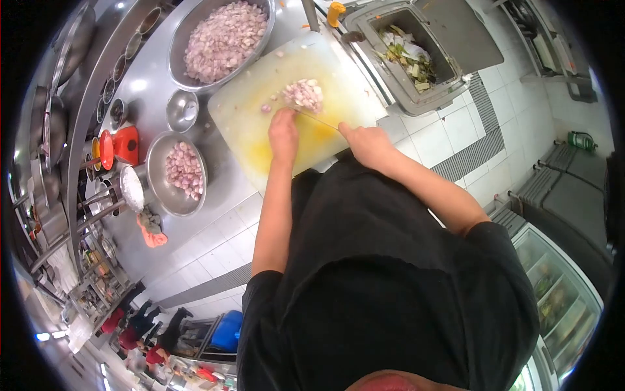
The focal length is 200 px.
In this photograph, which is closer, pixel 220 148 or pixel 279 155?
pixel 279 155

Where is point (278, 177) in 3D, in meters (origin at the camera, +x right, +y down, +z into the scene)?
(-0.082, -0.058, 0.460)

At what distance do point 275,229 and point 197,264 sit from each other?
2.198 metres

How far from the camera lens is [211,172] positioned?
63.5 cm

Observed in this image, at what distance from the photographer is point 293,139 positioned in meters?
0.462

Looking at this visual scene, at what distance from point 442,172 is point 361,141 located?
1385mm

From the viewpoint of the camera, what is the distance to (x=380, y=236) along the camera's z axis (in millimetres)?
221

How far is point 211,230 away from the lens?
1.806 m

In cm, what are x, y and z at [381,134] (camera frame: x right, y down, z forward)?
(14.1, -14.2, 38.7)

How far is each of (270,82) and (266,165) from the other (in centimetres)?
23.9

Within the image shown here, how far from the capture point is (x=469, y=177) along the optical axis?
4.465 feet

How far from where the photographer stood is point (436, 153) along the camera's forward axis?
132.4 centimetres

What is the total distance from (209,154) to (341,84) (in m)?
0.476

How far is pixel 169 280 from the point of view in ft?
7.688

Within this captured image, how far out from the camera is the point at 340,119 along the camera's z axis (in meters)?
0.493

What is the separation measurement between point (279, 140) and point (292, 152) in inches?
1.75

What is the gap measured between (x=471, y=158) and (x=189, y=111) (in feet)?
6.365

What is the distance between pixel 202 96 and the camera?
0.498 metres

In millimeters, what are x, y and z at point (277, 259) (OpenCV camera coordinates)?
(-73, 116, 389)
